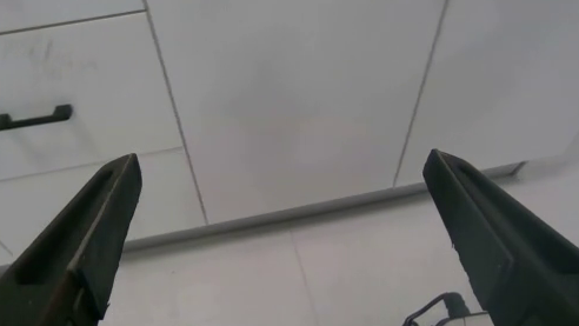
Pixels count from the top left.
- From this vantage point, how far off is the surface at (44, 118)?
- 47.8 cm.
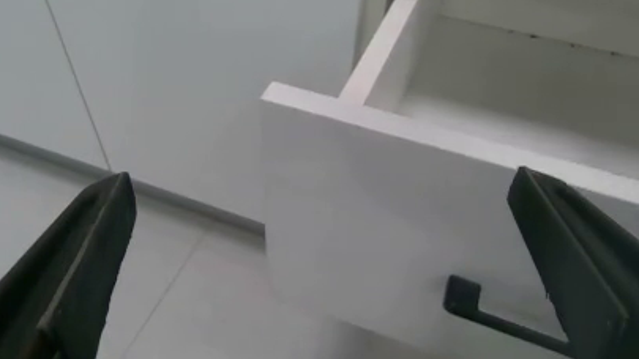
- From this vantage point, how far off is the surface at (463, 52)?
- 61.4 cm.
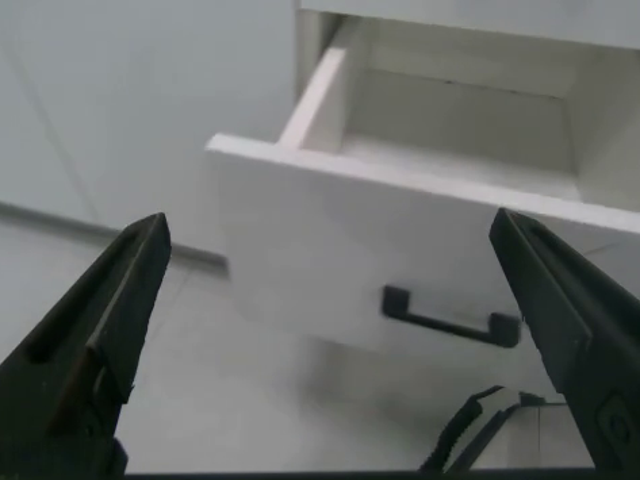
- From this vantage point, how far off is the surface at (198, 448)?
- 64.8 cm.
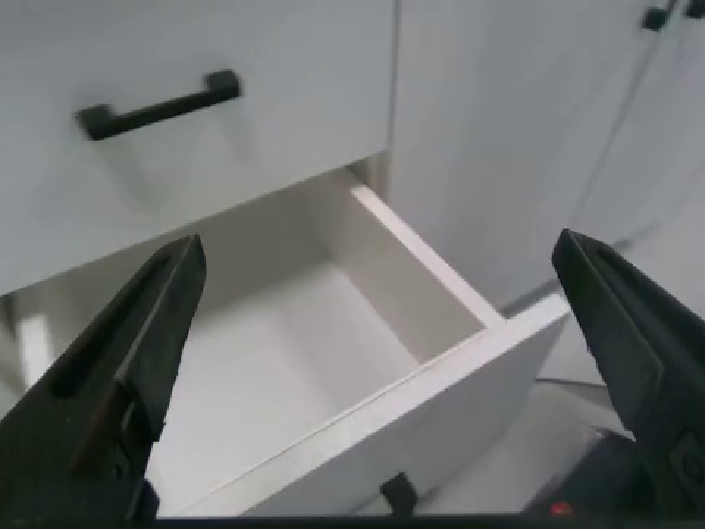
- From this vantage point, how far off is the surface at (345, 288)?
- 55.4 cm.
